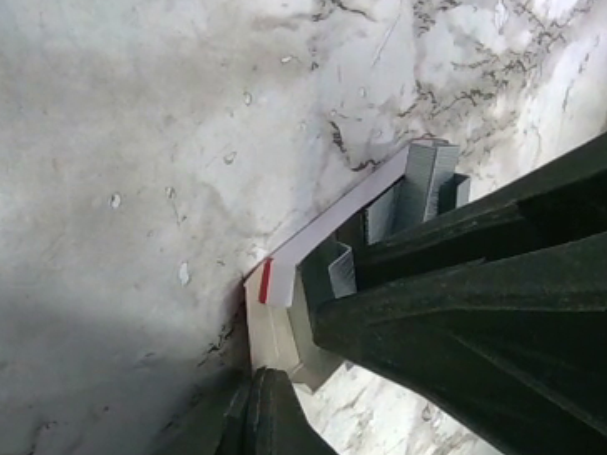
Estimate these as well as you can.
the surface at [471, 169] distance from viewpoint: 22.8 cm
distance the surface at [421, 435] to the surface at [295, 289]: 14.9 cm
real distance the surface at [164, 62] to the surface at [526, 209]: 7.2 cm
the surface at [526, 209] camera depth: 12.8 cm
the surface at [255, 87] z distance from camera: 12.8 cm
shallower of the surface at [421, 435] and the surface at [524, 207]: The surface at [524, 207]
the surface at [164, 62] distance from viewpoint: 10.9 cm
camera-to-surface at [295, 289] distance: 14.9 cm
